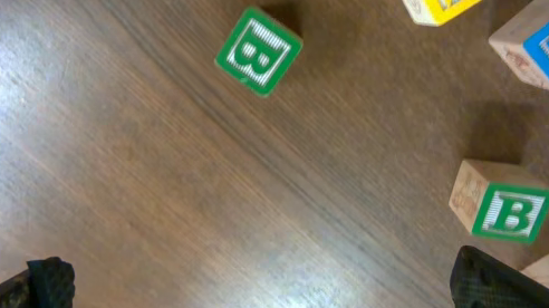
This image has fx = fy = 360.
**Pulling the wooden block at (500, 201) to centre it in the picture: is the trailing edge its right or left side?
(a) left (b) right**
(b)

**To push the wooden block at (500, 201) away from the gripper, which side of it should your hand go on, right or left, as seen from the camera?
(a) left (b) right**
(a)

